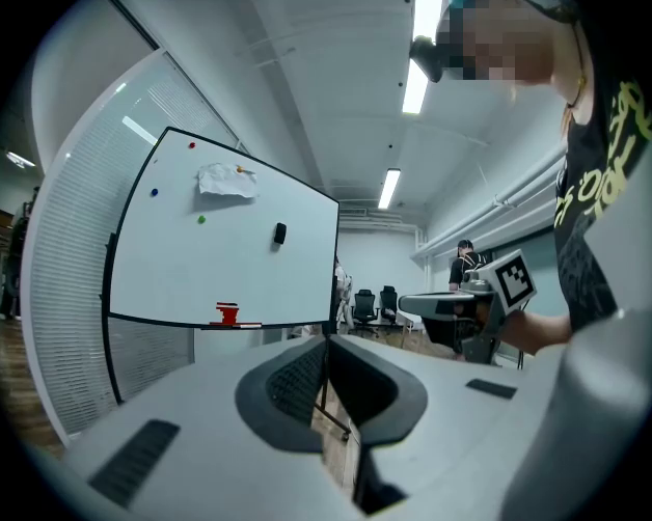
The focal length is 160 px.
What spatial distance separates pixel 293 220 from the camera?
893mm

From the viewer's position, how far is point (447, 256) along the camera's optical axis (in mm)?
3027

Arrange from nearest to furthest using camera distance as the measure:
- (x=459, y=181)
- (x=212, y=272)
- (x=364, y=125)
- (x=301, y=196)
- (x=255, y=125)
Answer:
1. (x=212, y=272)
2. (x=301, y=196)
3. (x=255, y=125)
4. (x=364, y=125)
5. (x=459, y=181)

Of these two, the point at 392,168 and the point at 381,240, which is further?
the point at 381,240

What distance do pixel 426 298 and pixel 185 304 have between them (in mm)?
786

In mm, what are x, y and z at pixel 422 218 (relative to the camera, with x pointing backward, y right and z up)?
(-3989, 2737, 1200)

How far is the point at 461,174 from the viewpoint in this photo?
2.33m

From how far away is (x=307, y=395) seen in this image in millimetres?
80

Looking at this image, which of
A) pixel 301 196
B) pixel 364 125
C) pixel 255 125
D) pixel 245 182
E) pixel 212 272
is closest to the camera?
pixel 212 272

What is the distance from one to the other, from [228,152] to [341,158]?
2.66 m

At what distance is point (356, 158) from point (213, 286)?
3.18 metres

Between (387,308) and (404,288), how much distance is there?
80.0cm

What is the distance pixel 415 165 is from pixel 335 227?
2724mm

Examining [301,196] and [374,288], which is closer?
[301,196]

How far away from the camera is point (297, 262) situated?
2.916 feet

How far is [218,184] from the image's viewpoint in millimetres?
605

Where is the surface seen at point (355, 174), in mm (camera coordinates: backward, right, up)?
(-3148, 649, 1878)

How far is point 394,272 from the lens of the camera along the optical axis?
3.97 metres

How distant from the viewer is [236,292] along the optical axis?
65.4 cm

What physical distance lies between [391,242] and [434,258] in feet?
3.98

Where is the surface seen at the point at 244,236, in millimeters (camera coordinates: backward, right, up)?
(-702, -394, 118)

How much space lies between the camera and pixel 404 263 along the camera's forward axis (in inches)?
156.57

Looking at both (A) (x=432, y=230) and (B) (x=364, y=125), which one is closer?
(B) (x=364, y=125)
